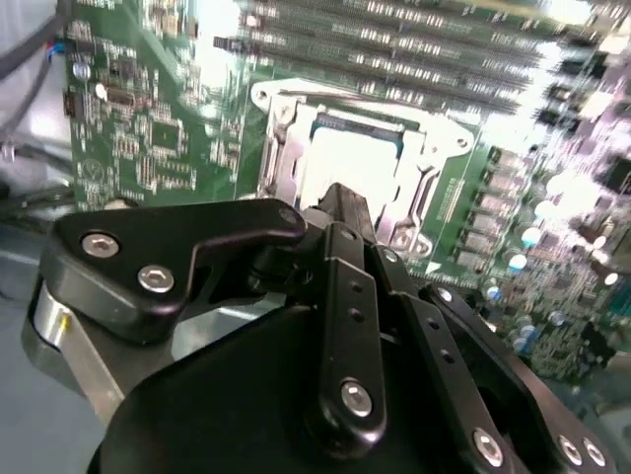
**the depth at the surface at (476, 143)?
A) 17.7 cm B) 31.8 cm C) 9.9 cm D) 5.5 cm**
A) 17.7 cm

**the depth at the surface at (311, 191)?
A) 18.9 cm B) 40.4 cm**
A) 18.9 cm

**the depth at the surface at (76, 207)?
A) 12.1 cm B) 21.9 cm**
B) 21.9 cm

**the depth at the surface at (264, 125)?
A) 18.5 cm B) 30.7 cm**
A) 18.5 cm

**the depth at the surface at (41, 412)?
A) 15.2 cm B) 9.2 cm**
A) 15.2 cm

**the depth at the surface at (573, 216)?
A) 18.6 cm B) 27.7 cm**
A) 18.6 cm

